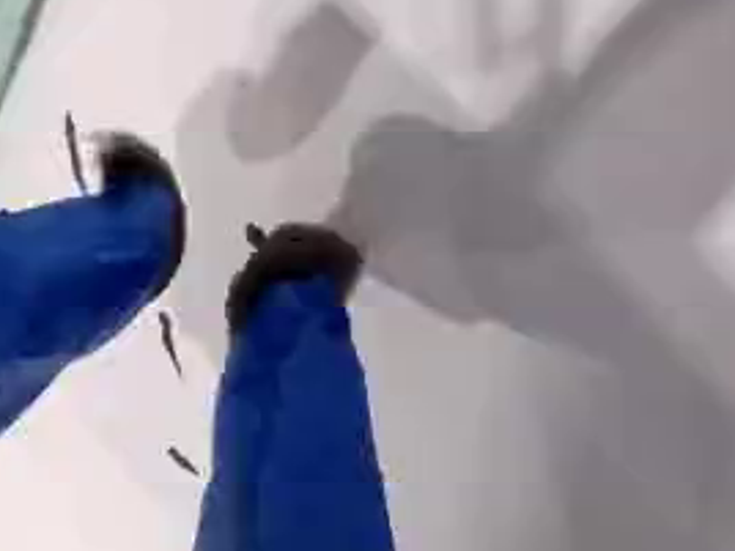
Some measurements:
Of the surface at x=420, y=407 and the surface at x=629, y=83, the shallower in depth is the surface at x=629, y=83.
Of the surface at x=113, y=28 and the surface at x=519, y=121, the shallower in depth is the surface at x=519, y=121.
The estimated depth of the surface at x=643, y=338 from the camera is 14 cm.
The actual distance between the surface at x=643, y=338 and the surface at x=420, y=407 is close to 3 cm.
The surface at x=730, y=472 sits 15 cm from the camera.
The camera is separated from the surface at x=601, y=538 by 16 cm.
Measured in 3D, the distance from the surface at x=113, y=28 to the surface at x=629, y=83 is 7 cm.
